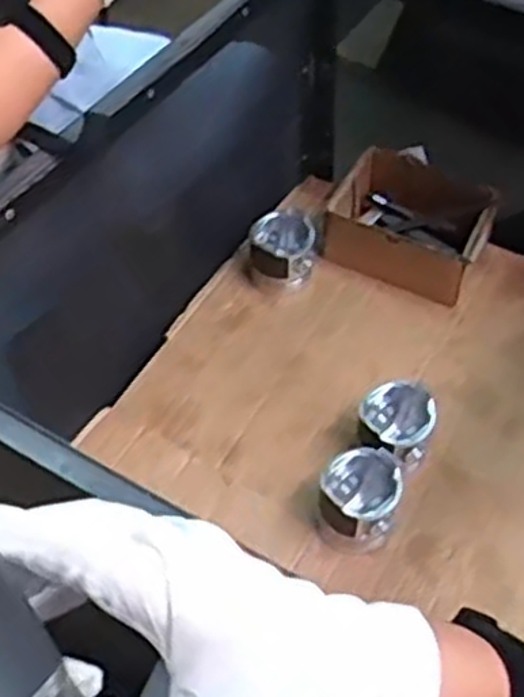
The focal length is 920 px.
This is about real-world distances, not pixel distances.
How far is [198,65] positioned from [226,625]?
799mm

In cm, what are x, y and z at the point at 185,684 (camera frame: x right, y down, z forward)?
(-2.4, 10.9, 31.0)

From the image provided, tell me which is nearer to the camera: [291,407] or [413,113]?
[291,407]

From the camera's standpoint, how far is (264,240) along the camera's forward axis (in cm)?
116.5

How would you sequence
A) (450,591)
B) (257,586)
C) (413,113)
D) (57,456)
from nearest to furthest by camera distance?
(257,586), (57,456), (450,591), (413,113)

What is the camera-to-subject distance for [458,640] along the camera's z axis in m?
0.374

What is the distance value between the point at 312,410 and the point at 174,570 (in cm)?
76.8

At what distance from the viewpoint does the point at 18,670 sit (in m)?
0.280

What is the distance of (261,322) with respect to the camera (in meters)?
1.170

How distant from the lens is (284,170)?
4.057ft

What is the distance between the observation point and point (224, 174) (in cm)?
116.2

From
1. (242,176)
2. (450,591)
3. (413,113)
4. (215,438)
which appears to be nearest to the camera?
(450,591)

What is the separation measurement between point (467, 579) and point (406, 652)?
0.564 m

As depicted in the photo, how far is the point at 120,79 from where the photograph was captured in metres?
0.937

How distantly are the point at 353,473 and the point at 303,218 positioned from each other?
1.189 ft

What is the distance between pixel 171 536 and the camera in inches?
13.19

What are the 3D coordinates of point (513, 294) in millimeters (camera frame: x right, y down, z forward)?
(322, -69, 1154)

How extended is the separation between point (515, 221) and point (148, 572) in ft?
3.702

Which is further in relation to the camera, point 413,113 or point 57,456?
point 413,113

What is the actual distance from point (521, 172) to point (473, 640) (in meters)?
1.266

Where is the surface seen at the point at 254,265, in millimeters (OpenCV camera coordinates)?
(-8, -106, 1150)

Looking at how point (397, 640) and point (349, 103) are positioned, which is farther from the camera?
point (349, 103)

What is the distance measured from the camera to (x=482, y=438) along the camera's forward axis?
104.3 centimetres
